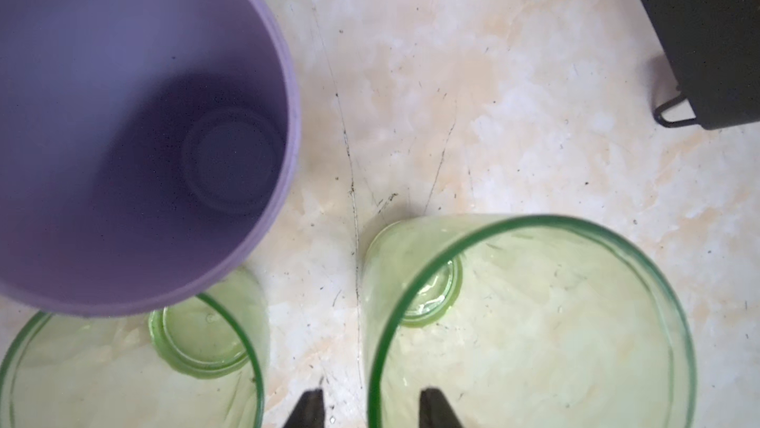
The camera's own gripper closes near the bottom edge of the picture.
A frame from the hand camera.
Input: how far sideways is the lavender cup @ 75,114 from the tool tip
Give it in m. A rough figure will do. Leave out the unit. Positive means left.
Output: +0.10
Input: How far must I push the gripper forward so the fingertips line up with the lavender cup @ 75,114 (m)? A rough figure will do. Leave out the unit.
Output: 0.06
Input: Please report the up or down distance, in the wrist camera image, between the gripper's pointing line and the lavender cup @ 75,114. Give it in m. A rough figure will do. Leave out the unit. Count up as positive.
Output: +0.06
